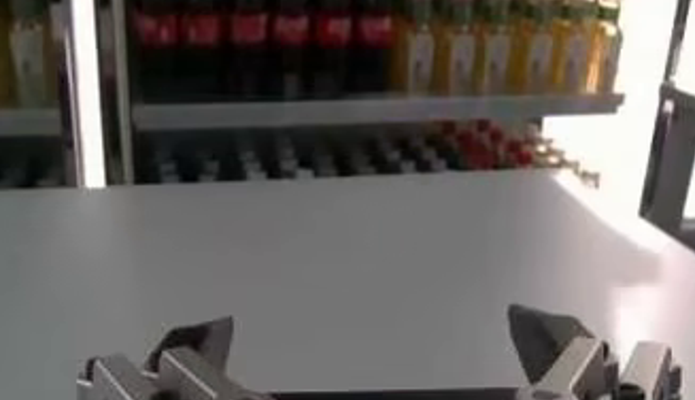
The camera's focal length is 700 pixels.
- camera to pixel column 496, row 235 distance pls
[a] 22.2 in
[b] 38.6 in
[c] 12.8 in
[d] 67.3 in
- a
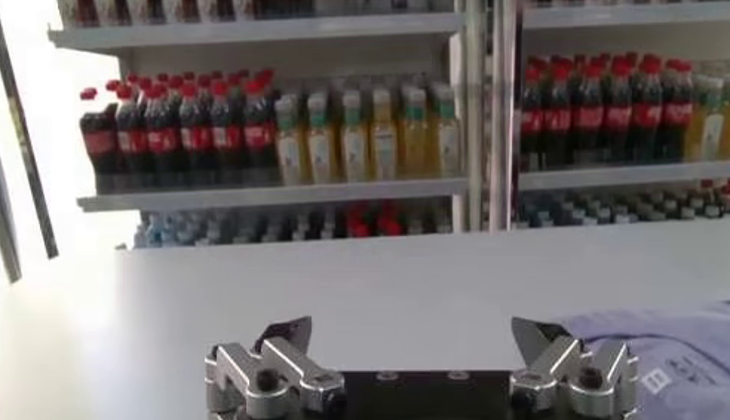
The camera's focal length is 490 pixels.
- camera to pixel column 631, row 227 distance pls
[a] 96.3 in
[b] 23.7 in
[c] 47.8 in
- b
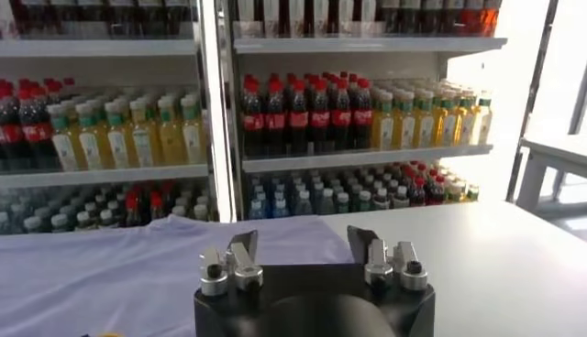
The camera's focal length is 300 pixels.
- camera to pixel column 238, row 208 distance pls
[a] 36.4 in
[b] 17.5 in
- a
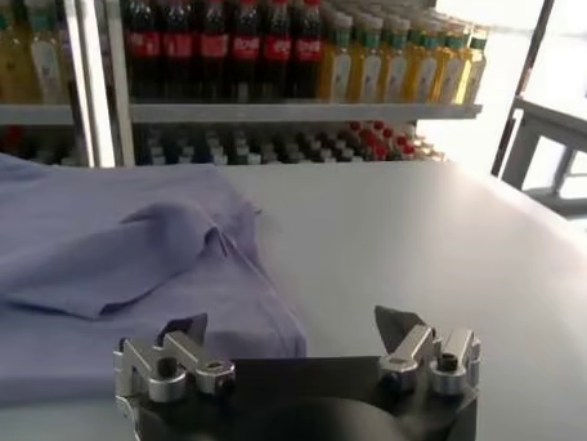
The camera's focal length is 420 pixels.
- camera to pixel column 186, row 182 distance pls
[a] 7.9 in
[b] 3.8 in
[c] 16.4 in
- c
